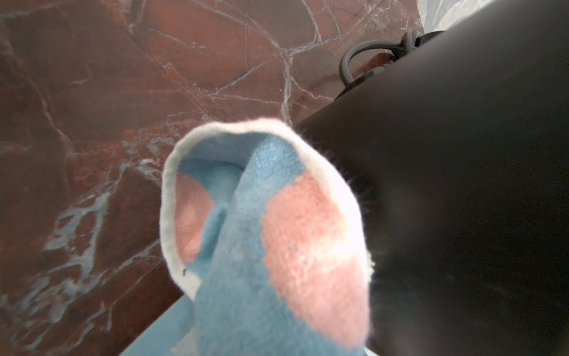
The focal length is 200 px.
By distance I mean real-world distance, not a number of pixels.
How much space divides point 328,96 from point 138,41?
0.141 m

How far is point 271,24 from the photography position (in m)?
0.160

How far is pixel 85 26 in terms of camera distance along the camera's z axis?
102mm

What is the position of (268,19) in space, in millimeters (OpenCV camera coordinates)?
(-12, -118, 159)

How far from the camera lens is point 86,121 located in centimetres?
9.8

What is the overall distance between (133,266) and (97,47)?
0.352 feet

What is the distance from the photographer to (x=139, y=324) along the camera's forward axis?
9.8cm

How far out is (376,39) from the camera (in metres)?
0.230

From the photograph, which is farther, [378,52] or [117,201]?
[378,52]

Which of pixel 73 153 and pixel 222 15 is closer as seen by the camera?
pixel 73 153

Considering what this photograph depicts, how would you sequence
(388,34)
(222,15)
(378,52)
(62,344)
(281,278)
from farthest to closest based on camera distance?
(388,34) > (378,52) > (222,15) > (62,344) > (281,278)

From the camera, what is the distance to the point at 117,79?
0.349 feet

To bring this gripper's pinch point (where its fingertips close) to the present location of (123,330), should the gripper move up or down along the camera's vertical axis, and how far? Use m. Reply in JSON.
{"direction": "down", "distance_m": 0.018}

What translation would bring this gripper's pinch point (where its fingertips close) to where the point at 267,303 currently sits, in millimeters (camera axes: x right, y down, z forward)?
(-4, -23, -49)

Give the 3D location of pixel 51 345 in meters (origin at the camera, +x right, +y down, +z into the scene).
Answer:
(-0.097, 0.066, 0.083)

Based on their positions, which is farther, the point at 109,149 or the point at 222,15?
the point at 222,15

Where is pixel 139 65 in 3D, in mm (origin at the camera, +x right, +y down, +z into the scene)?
(-81, -59, 112)

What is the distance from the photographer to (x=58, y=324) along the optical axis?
0.085 m

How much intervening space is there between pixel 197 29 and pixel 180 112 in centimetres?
5.6

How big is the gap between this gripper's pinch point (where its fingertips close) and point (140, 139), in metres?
0.105

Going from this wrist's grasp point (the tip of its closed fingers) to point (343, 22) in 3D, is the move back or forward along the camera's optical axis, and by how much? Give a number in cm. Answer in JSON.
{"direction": "forward", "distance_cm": 11.0}

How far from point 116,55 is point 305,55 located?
0.133m

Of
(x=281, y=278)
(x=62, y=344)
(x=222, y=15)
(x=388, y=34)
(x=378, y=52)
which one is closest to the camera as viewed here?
(x=281, y=278)

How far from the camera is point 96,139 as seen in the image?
0.099 meters

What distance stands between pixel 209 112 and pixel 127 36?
55 millimetres

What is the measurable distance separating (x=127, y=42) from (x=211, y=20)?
0.055 meters

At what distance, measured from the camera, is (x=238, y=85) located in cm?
14.0
